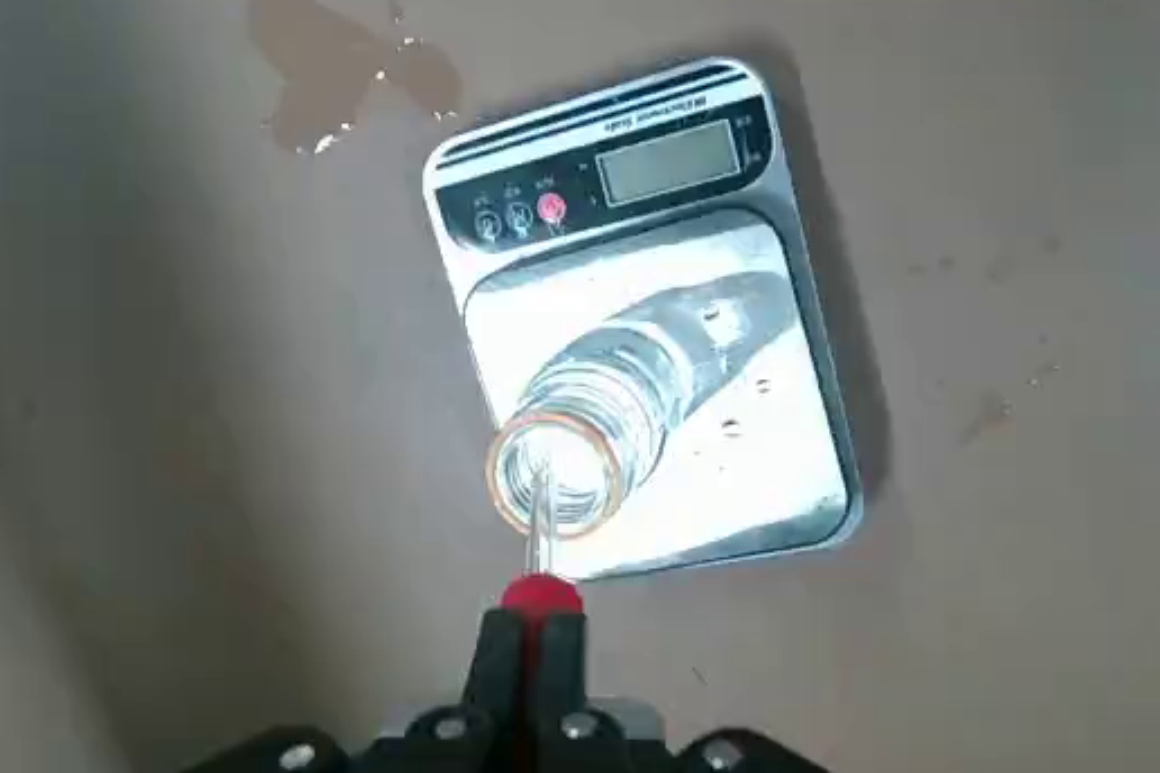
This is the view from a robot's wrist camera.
The balance has a width of 0.14 metres.
At full length, the balance measures close to 0.20 metres.
A straight line from the small grey display at x=686, y=158 to the balance at x=621, y=232 would be 0.04 metres long.
From the lens, the balance is about 0.35 metres away.
In this image, the depth of the small grey display at x=686, y=158 is roughly 0.34 metres.
